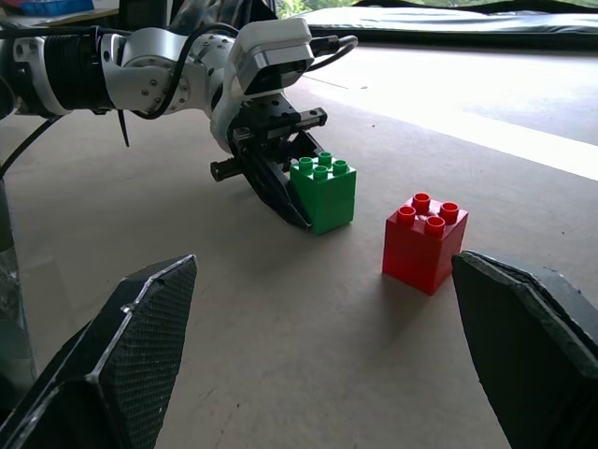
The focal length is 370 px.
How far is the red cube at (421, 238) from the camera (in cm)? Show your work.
Physical span ≈ 4.6 cm
Edges: (404, 281), (437, 201)
Span in the image = sqrt((437 - 404)^2 + (281 - 201)^2) = 87 px
Distance from the camera = focal length * physical span / span in the image = 370 * 4.6 / 87 = 19.6 cm
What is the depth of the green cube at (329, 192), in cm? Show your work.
Physical span ≈ 4.7 cm
Edges: (315, 158), (344, 224)
Span in the image = sqrt((344 - 315)^2 + (224 - 158)^2) = 72 px
Distance from the camera = focal length * physical span / span in the image = 370 * 4.7 / 72 = 24.2 cm
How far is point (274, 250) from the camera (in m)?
0.230
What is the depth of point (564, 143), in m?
0.299
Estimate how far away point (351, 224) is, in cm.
24.5
